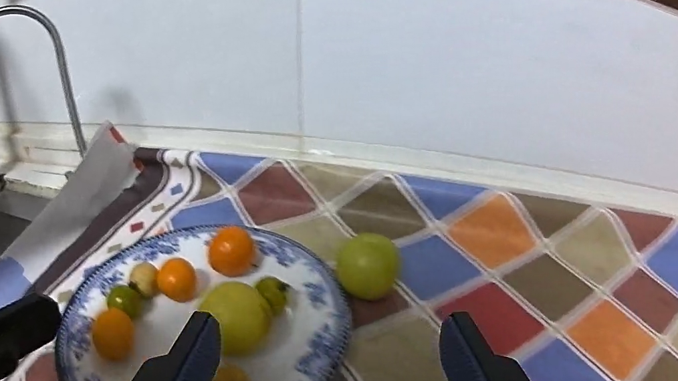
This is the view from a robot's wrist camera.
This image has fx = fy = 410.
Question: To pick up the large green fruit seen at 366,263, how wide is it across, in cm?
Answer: ~4.6 cm.

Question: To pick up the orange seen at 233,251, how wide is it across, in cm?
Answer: ~3.6 cm.

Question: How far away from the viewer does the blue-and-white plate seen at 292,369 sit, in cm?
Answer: ~24.6 cm.

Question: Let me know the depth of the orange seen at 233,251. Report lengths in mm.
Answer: ~312 mm.

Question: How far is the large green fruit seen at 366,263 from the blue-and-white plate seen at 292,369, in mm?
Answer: ~91 mm.

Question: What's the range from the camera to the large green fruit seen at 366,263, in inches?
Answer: ~11.4 in.

